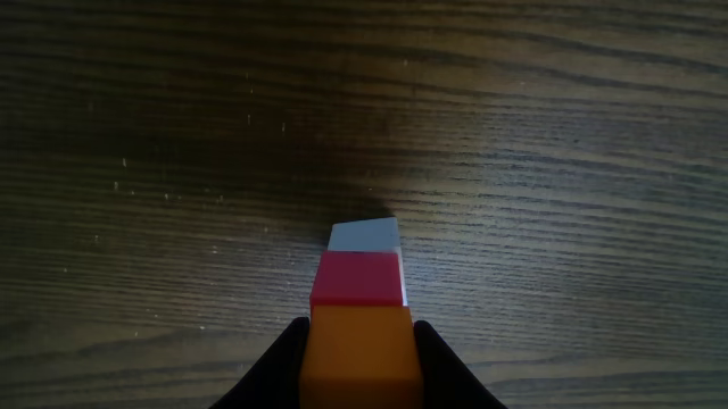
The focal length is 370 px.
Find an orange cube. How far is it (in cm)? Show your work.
Position in the image: (360, 369)
Edges: (304, 357), (416, 357)
Size in pixels = 416 − 304 = 112 px
True size ≈ 2.4 cm
Depth = focal length × true size ÷ size in pixels = 370 × 2.4 ÷ 112 = 7.9 cm
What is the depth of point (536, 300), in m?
0.16
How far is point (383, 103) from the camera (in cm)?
13.3
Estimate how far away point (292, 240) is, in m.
0.15
